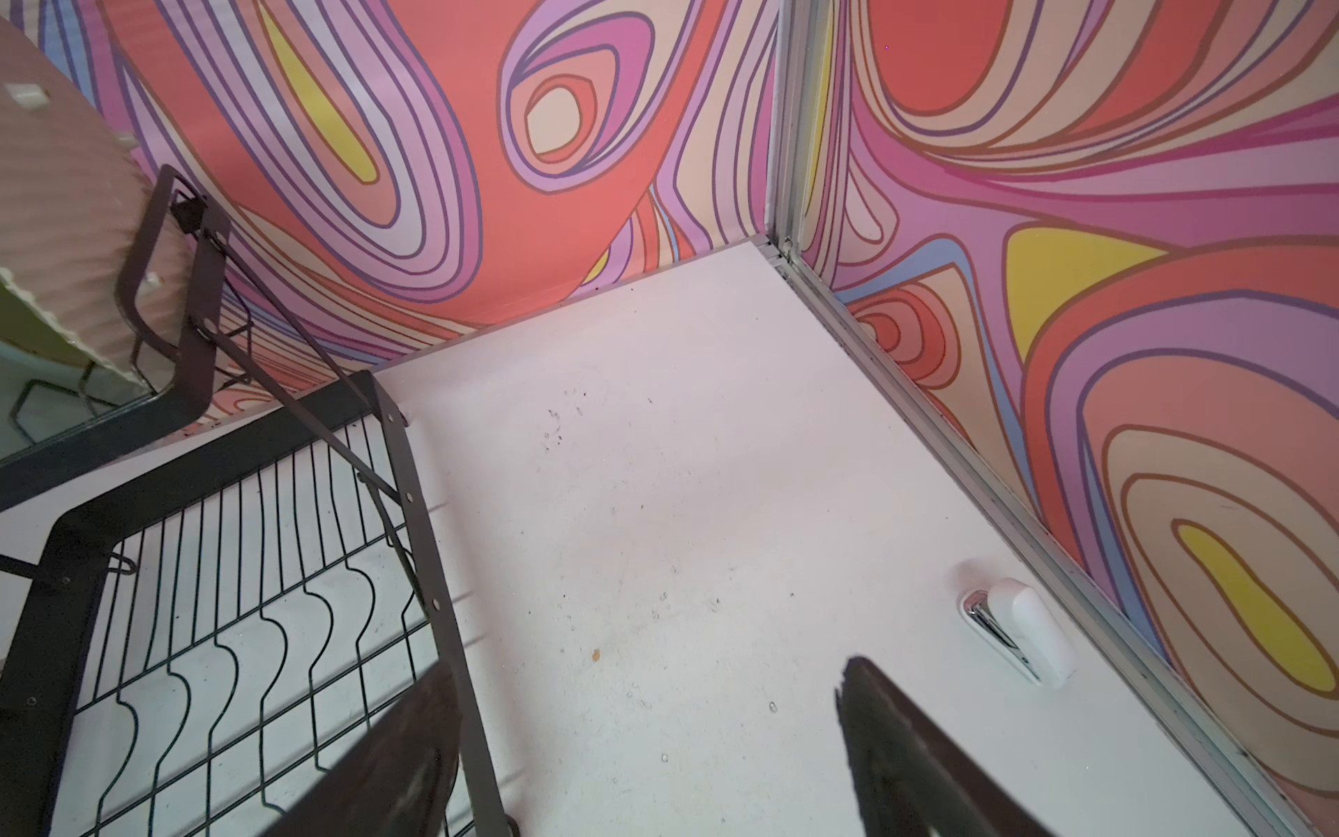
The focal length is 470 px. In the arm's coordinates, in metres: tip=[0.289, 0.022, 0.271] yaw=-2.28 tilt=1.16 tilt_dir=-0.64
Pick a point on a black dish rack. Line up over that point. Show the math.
Black dish rack: pixel (230, 690)
Going straight down, the gripper lands at: (702, 780)
Error right in the picture ≈ -0.340 m
Error up in the picture ≈ 0.054 m
Picture right, in the arm's axes = (cos(yaw), sin(yaw)) = (cos(-2.28), sin(-2.28)) = (-0.651, -0.759)
Picture up, in the arm's axes = (-sin(yaw), cos(yaw)) = (0.759, -0.651)
Move = error right × picture right + error up × picture up = -0.340 × (-0.651, -0.759) + 0.054 × (0.759, -0.651) = (0.262, 0.223) m
Goal = tip + move = (0.289, 0.022) + (0.262, 0.223) = (0.551, 0.245) m
Length of the move = √(0.262² + 0.223²) = 0.344 m
Already lined up (within 0.02 m)? 0.344 ≥ 0.02, so no
